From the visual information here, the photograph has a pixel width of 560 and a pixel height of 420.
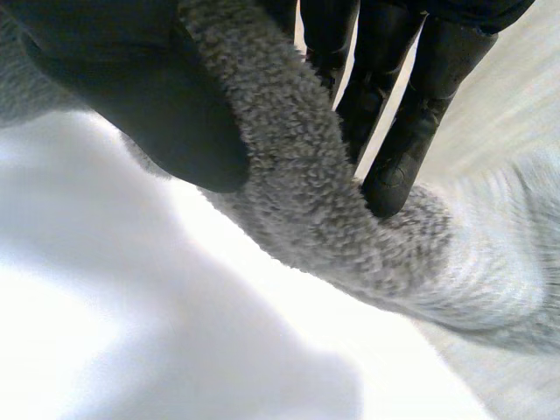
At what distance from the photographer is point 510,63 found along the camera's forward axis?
0.523 m

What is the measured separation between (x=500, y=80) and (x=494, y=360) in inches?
16.98

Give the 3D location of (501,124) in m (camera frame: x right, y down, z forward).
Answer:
(0.347, -0.127, 0.527)

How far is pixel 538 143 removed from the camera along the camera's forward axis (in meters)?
0.502

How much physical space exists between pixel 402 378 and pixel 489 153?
36.5 cm

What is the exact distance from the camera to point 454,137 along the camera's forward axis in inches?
22.05

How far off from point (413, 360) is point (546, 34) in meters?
0.531

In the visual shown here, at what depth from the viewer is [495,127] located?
0.531m

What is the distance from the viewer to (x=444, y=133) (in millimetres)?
569

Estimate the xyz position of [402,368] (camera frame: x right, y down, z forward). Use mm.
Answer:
(189, 242, 512)

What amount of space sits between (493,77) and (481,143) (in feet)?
0.344

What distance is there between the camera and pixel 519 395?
50.5cm

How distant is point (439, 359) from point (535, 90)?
44.1cm

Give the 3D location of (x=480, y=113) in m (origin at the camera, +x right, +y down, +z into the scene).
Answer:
(0.323, -0.149, 0.542)

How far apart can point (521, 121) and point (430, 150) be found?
0.433 ft

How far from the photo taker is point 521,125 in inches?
20.22

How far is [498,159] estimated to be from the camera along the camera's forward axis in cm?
52.8

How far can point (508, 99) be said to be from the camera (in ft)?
1.716
